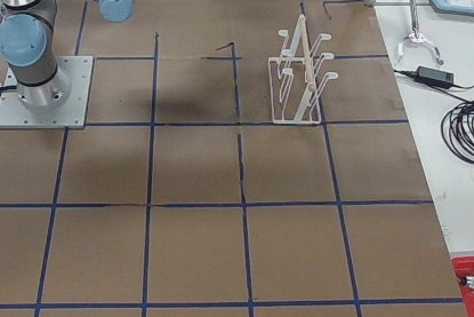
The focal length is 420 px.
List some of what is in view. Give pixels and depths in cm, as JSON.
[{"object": "white wire cup rack", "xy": [302, 96], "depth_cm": 107.3}, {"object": "black power adapter", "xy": [423, 72], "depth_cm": 133.3}]
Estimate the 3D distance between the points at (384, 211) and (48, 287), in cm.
82.2
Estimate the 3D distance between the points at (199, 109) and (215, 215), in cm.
32.0
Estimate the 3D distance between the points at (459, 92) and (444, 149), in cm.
22.6
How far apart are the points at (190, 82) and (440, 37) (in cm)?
88.5
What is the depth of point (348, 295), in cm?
94.7
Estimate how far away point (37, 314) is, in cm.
93.3
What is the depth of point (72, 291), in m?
0.959
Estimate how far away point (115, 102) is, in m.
1.218
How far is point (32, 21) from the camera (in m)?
1.038
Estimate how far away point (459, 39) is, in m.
1.417
